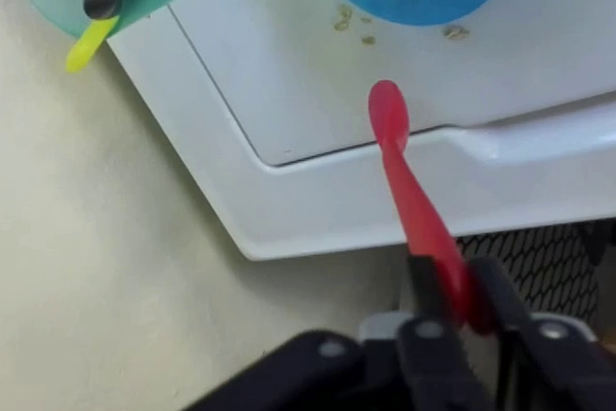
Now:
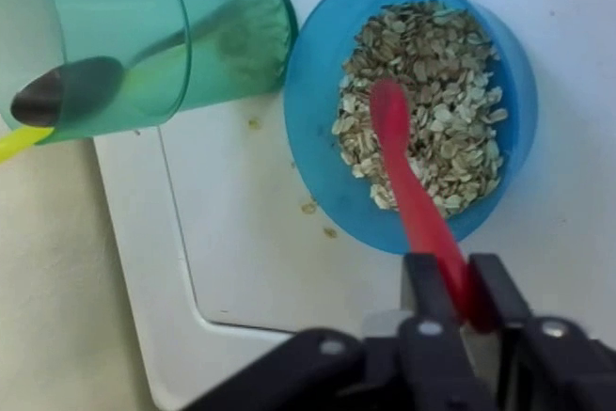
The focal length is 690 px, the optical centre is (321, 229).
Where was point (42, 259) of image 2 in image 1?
[100, 165]
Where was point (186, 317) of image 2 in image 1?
[251, 169]
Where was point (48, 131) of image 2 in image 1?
[114, 20]
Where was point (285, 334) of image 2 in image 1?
[349, 148]
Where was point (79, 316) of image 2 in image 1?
[150, 206]
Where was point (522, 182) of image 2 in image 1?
out of view
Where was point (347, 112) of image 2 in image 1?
out of view
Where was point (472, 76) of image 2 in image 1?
out of view
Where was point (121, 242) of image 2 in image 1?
[166, 124]
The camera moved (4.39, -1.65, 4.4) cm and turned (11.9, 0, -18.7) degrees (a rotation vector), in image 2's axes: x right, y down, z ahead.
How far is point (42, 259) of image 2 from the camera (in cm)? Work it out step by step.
Match in image 1: (100, 165)
Lens distortion: small
Without the rotation = (100, 165) rotated by (-11.9, 0, 18.7) degrees = (111, 239)
Parallax in x = 111 - 42 = 69 px
Pixels from centre = 111 - 321 = -210 px
Depth = (focal length * move right - pixels from centre * move ahead) / parallax = (690 * 4.39 - (-210) * 4.4) / 69 = (3029.1 - (-924)) / 69 = 3953.1 / 69 = 57.3 cm
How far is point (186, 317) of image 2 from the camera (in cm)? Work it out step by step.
Match in image 1: (251, 169)
Lens distortion: small
Without the rotation = (251, 169) rotated by (-11.9, 0, 18.7) degrees = (251, 291)
Parallax in x = 251 - 186 = 65 px
Pixels from centre = 251 - 321 = -70 px
Depth = (focal length * move right - pixels from centre * move ahead) / parallax = (690 * 4.39 - (-70) * 4.4) / 65 = (3029.1 - (-308)) / 65 = 3337.1 / 65 = 51.3 cm
